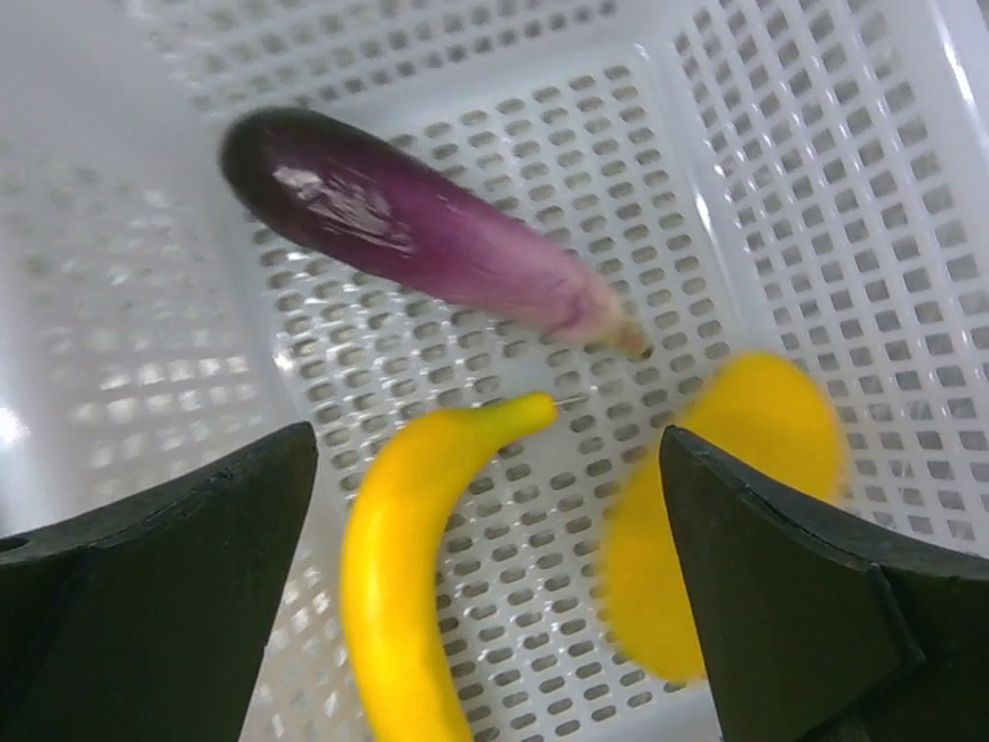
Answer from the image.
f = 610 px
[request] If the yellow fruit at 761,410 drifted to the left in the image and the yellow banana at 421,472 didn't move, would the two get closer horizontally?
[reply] Yes
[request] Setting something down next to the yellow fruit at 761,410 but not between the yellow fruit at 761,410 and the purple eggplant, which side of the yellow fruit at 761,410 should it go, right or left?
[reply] Right
